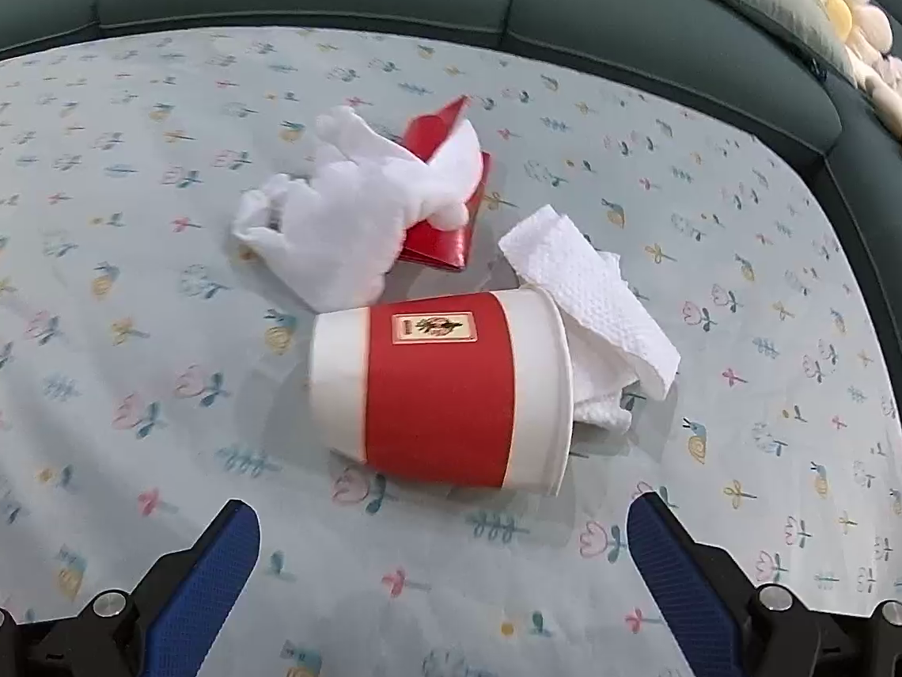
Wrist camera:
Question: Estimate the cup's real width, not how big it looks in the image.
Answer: 0.086 m

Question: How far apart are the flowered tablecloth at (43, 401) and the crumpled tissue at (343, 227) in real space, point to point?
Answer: 0.155 m

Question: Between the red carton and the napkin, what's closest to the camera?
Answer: The napkin

